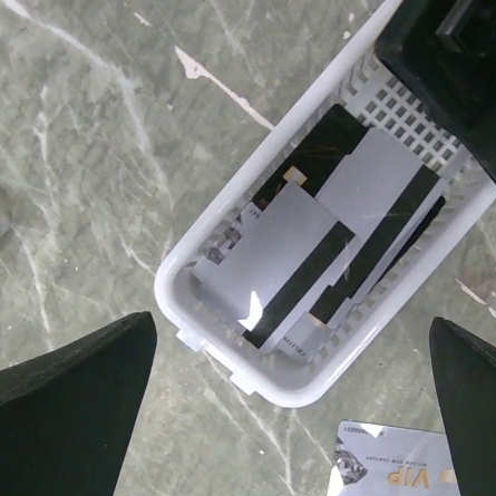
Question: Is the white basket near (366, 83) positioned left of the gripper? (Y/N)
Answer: N

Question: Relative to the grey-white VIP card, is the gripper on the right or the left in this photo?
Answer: left

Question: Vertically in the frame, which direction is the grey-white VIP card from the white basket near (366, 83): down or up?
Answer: down

